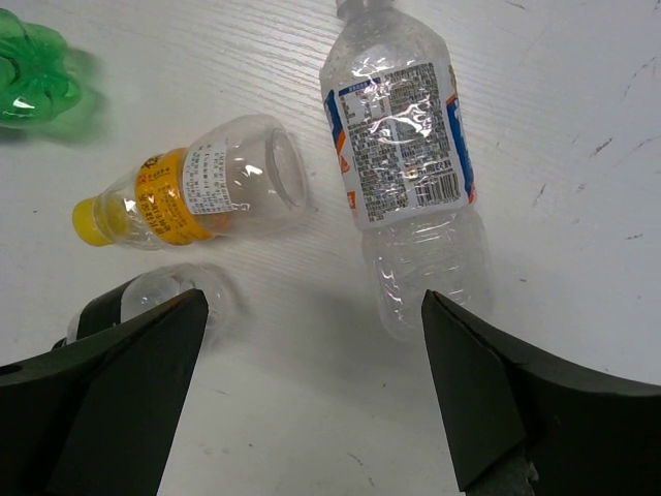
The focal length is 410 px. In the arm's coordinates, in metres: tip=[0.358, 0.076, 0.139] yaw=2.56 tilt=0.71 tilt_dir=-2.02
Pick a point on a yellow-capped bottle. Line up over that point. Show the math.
Yellow-capped bottle: at (234, 183)
Spot straight below the gripper: (343, 245)
Offset right in the image ~ -0.050 m
Offset up in the image ~ 0.041 m
Image right, in the arm's axes = (cos(yaw), sin(yaw)) = (cos(2.56), sin(2.56)) = (-0.836, 0.549)
Image up, in the arm's axes = (-sin(yaw), cos(yaw)) = (-0.549, -0.836)
Move = offset right * image right + offset up * image up = -0.050 * (-0.836, 0.549) + 0.041 * (-0.549, -0.836) = (0.019, -0.062) m
Target = tip + move = (0.358, 0.076) + (0.019, -0.062) = (0.377, 0.014) m
Length of the move = sqrt(0.019**2 + (-0.062)**2) = 0.065 m
Lined up to begin with (within 0.02 m)? 0.065 >= 0.02, so no
